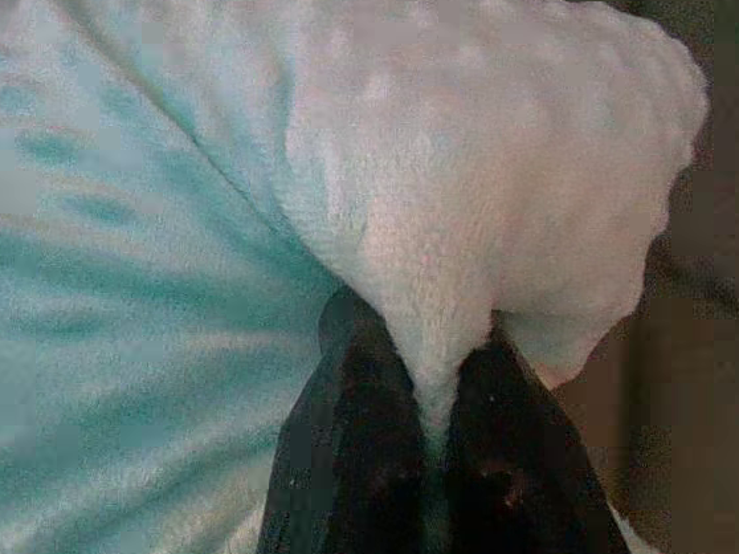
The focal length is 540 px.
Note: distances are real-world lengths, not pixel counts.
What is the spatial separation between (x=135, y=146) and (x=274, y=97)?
0.103 feet

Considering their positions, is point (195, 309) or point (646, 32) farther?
point (646, 32)

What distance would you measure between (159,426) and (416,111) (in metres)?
0.07

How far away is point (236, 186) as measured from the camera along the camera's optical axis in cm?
9.9

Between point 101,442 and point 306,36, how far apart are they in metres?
0.08

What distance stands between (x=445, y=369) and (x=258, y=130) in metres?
0.06

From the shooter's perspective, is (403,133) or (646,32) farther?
(646,32)

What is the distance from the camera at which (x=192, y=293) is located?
9.6 cm

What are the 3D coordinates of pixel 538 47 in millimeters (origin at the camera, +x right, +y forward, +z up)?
(34, 107, 47)

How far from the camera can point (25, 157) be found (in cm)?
10.6

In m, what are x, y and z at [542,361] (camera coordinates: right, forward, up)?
(0.038, 0.117, -0.018)

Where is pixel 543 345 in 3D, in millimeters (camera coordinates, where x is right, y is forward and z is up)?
(37, 113, -14)

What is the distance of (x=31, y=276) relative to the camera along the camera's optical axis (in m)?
0.09

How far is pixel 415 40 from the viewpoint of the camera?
0.10 meters

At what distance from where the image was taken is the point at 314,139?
0.285 ft

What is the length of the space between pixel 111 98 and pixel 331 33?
0.05 m

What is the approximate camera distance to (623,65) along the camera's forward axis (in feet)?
0.37

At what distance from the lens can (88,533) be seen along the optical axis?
0.08 metres

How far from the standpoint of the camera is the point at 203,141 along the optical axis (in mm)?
103
